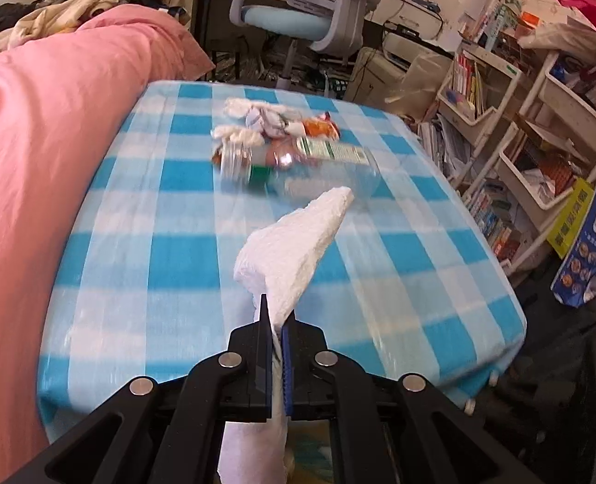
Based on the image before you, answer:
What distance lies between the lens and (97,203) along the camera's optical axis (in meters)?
0.22

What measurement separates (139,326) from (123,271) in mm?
49

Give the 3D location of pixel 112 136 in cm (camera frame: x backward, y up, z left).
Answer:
(-27.8, 13.0, 22.5)

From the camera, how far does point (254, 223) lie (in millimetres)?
261

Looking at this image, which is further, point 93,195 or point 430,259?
point 430,259

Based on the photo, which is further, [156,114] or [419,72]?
[419,72]

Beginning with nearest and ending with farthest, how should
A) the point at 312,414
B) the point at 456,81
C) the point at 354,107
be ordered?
1. the point at 312,414
2. the point at 354,107
3. the point at 456,81

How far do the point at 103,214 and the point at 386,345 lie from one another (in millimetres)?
270

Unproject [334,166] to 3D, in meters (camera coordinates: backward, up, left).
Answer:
(-0.266, 0.072, -0.035)

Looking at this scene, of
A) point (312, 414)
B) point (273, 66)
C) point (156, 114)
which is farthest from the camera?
point (273, 66)

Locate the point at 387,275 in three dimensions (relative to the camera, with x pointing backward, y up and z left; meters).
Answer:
(-0.263, -0.032, -0.086)

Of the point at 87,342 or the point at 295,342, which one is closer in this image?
the point at 295,342

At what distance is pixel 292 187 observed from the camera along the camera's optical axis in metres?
0.27

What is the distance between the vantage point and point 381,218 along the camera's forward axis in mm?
317

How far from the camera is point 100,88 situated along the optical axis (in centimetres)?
28.2

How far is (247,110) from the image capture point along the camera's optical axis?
1.263 feet

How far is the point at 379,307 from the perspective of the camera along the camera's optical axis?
23.7cm

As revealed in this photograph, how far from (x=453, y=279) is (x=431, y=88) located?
1013 mm

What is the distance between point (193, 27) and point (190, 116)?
105.5cm

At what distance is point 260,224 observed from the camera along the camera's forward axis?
0.859ft

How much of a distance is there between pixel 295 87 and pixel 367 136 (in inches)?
34.81

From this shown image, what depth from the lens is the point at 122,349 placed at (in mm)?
153
